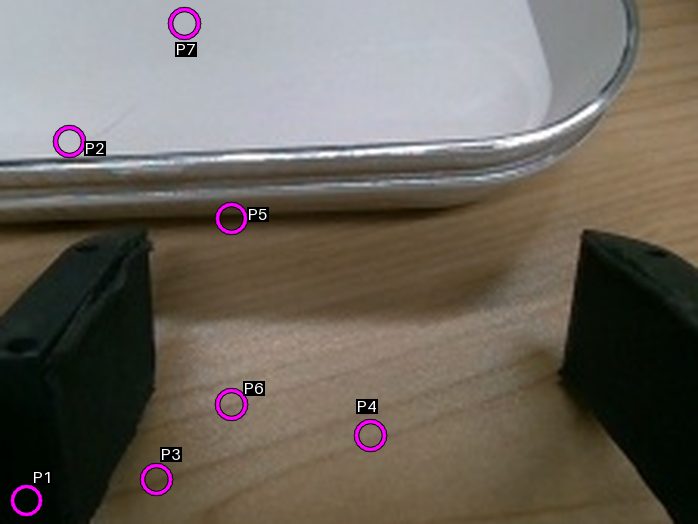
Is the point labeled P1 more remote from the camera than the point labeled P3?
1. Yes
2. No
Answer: 2
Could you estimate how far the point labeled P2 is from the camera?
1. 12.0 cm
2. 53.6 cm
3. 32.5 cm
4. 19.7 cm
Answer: 1
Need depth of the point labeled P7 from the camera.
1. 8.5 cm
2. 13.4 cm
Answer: 2
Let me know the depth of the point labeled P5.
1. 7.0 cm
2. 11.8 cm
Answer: 2
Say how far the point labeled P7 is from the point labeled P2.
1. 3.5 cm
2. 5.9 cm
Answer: 1
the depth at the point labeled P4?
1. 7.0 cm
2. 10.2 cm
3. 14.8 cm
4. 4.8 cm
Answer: 2
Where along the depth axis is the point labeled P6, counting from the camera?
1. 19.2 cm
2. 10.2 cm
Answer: 2
